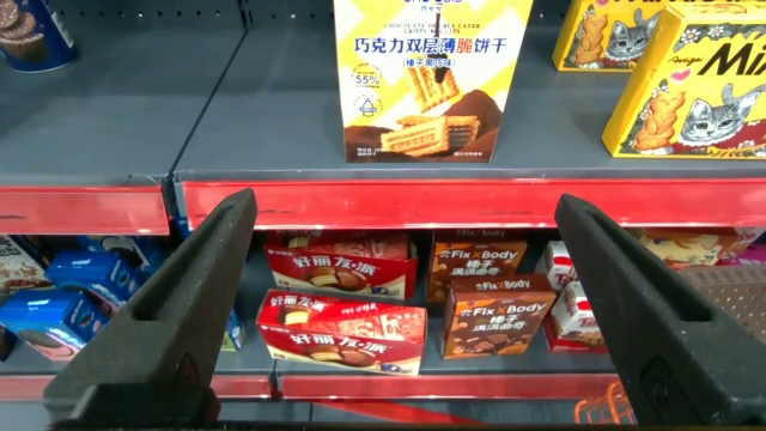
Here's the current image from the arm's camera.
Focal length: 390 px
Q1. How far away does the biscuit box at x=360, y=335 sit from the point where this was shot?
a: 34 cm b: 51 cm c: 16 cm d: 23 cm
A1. b

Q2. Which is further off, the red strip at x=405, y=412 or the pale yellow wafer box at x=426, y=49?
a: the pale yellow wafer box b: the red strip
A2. b

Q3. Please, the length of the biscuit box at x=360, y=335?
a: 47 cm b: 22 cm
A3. b

